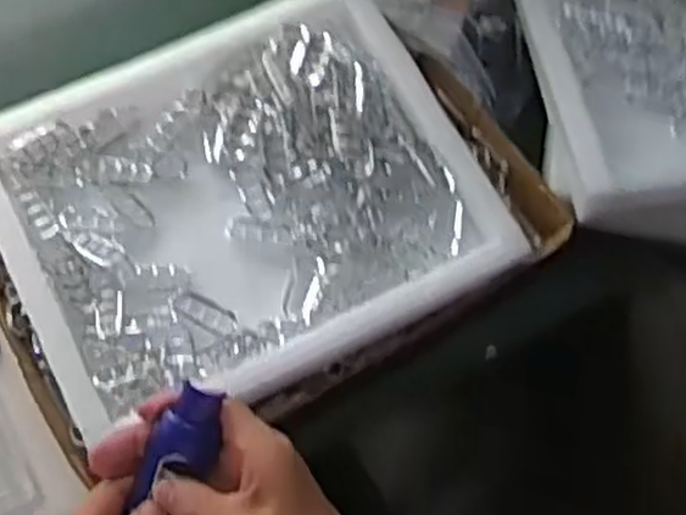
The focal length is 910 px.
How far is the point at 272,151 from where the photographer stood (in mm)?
703

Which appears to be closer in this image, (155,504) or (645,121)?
(155,504)

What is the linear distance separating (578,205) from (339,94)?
20.1 centimetres

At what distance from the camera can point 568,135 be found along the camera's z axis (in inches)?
27.18

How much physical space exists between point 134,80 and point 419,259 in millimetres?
270

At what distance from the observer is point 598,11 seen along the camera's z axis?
0.751m

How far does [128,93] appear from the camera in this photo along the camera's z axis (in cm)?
71.8

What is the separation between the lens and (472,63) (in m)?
0.781

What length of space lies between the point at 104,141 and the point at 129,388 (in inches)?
8.16

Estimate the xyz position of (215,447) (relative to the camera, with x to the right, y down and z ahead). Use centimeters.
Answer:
(-7.2, 10.7, 50.7)

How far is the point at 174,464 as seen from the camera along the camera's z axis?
502 millimetres

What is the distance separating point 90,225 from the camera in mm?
671

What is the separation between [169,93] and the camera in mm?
718

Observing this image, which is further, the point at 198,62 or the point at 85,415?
the point at 198,62

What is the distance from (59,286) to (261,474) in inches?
9.34

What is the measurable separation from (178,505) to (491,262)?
0.296 metres

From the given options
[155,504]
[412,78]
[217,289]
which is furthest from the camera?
[412,78]

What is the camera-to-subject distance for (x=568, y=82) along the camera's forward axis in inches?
27.54

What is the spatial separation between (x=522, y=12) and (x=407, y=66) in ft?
0.372

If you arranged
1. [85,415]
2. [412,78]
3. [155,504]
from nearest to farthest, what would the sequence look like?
[155,504] → [85,415] → [412,78]

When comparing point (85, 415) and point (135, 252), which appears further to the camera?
point (135, 252)

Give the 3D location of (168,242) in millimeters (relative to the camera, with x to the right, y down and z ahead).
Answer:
(-132, -11, 679)

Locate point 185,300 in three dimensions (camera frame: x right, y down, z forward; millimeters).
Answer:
(-113, 31, 646)
